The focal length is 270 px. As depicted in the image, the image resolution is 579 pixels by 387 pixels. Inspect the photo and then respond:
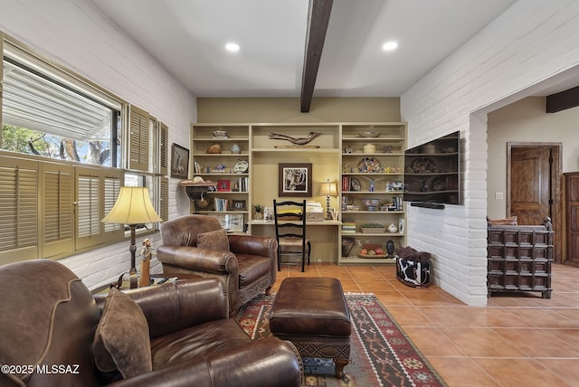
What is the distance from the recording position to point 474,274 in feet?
9.39

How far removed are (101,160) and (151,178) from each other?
77 cm

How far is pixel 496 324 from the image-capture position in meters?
2.44

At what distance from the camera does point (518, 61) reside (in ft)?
7.45

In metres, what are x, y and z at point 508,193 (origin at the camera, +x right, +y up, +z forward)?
(3.63, 0.01, 4.49)

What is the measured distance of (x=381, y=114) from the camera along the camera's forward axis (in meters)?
4.52

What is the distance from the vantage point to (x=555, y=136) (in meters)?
4.46

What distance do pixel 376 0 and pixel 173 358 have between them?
2814 millimetres

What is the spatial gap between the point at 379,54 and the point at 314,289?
2710 millimetres

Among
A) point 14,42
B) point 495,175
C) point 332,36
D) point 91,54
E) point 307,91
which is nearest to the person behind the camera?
point 14,42

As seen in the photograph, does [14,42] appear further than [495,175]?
No

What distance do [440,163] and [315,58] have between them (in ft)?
6.23

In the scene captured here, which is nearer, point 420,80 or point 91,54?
point 91,54

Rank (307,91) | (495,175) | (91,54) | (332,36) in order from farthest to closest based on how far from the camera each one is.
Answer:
(495,175) → (307,91) → (332,36) → (91,54)

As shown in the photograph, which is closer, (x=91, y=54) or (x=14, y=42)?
(x=14, y=42)

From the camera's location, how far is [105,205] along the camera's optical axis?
2361 mm

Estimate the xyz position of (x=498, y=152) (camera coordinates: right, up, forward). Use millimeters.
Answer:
(3453, 682, 4488)

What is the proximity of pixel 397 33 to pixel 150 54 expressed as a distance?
2.70 m

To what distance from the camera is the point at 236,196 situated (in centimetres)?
459

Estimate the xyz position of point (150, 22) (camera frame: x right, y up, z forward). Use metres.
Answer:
(-1.29, 1.59, 2.51)

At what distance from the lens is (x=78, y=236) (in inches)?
81.2

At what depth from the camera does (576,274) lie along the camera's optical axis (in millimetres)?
3904

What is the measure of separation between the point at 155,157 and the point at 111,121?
2.24 feet
